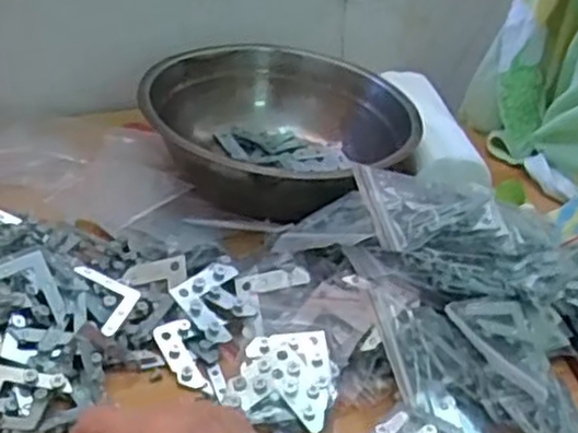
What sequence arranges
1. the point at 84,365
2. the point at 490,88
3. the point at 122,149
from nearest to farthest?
the point at 84,365
the point at 122,149
the point at 490,88

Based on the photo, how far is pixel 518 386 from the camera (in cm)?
42.8

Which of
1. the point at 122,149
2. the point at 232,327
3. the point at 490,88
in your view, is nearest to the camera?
the point at 232,327

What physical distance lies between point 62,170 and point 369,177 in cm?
24.8

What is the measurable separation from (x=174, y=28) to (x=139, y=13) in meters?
0.036

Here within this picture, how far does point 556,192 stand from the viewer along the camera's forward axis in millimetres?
653

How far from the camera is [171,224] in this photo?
20.39 inches

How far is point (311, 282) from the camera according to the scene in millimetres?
483

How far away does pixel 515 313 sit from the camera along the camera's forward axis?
0.459m

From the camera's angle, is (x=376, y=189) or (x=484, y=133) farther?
(x=484, y=133)

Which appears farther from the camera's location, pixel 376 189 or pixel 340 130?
pixel 340 130

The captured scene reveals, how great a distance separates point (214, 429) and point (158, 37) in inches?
18.01

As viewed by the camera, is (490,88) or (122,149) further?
(490,88)

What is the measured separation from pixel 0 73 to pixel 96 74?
0.288 ft

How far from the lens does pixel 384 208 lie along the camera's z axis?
46.0 centimetres

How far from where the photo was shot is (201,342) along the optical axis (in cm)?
45.3

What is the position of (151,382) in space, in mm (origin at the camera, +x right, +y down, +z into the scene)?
(-78, 94, 434)

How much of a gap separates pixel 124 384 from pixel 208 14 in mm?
387

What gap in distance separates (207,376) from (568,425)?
7.83 inches

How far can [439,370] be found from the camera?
0.418m

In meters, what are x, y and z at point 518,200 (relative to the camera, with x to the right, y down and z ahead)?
(0.180, -0.012, 0.617)

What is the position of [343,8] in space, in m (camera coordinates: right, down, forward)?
(0.053, -0.204, 0.757)

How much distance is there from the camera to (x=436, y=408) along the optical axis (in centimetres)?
42.3
